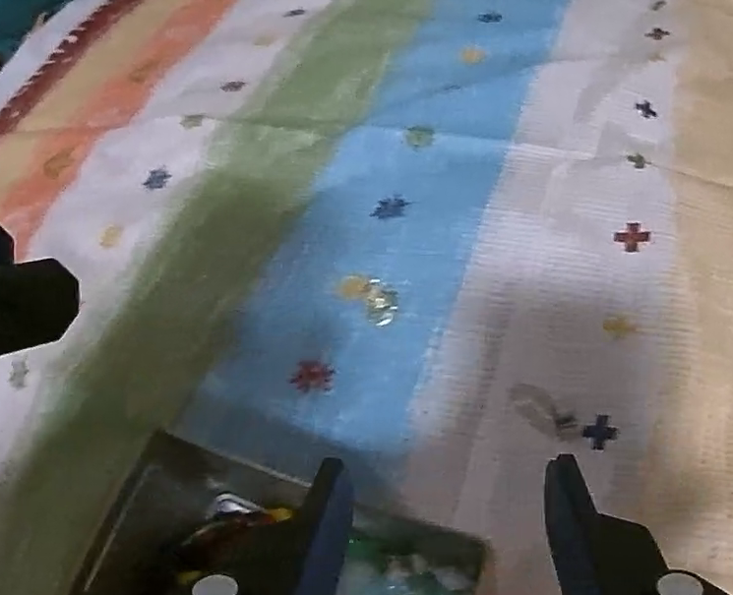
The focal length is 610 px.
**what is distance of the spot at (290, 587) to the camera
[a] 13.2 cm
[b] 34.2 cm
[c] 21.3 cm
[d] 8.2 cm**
d

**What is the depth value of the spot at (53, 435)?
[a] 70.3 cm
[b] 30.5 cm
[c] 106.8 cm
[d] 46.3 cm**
b

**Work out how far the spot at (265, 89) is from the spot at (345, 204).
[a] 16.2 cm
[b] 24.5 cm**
a

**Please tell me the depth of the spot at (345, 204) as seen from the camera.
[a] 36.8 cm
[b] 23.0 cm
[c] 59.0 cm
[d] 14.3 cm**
a

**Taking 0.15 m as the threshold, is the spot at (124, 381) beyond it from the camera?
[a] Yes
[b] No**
a

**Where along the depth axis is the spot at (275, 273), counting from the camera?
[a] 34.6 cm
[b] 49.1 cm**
a

